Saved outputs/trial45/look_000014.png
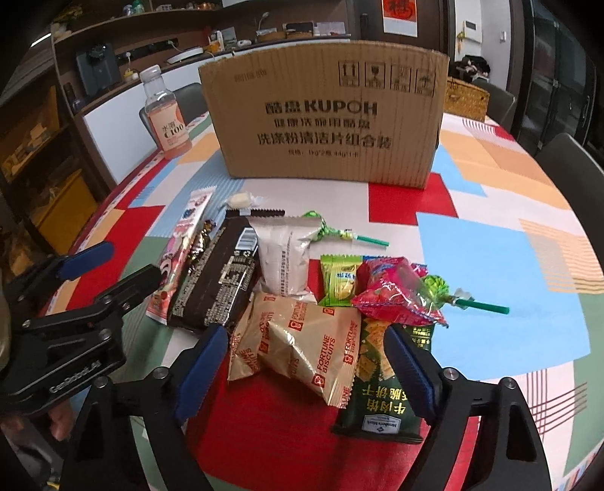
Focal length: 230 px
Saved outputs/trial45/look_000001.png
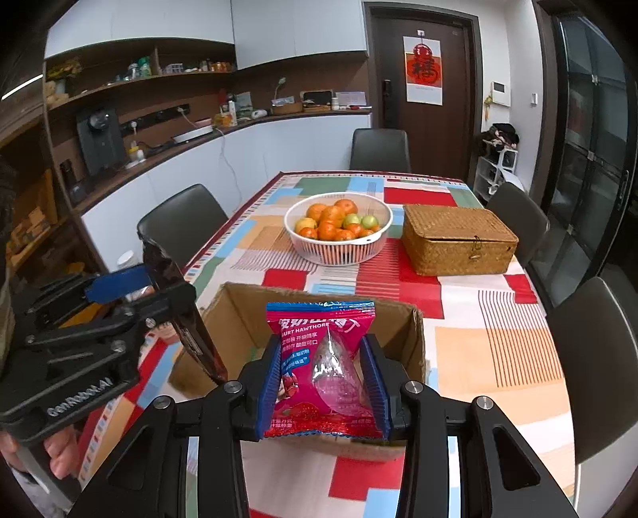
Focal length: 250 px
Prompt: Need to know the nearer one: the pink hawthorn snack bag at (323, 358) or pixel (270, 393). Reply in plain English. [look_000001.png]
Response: Pixel (270, 393) is nearer the lens.

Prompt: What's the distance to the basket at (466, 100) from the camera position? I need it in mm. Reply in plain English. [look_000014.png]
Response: 377 mm from the camera.

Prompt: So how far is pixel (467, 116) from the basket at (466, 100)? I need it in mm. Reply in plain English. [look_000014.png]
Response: I'd say 49 mm.

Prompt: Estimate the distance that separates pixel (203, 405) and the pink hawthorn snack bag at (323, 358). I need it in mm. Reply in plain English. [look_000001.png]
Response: 59 mm

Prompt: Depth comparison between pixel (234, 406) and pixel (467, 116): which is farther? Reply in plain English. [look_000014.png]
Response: Farther: pixel (467, 116)

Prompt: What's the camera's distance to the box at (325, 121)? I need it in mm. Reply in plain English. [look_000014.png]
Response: That's 191 mm.

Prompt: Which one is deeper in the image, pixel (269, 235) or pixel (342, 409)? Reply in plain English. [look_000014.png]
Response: Pixel (269, 235) is the more distant one.

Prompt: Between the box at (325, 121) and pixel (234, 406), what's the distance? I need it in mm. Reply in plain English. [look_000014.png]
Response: I get 243 mm.

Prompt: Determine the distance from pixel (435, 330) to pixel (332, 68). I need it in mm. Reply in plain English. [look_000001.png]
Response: Around 2155 mm.

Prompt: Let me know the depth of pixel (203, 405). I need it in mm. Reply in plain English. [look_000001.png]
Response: Approximately 65 mm.

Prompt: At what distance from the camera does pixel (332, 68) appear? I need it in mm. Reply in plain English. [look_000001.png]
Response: Looks like 1532 mm.

